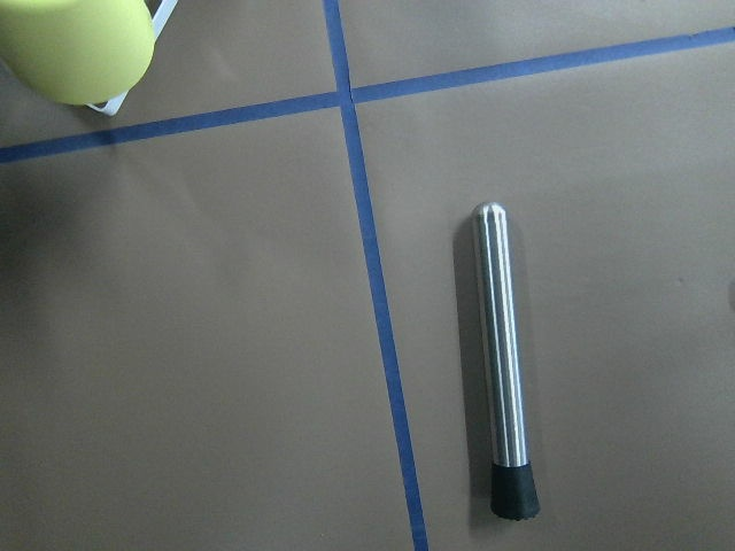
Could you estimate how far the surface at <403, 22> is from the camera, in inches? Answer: I'd say 13.7 inches.
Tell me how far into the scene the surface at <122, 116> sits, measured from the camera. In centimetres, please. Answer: The camera is 34.8 centimetres from the surface at <122, 116>.
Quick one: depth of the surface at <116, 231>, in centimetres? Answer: I'd estimate 35.4 centimetres.
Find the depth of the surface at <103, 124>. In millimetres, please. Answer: 348 millimetres from the camera.
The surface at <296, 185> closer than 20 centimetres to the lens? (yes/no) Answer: no
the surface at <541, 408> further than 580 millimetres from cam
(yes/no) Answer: no
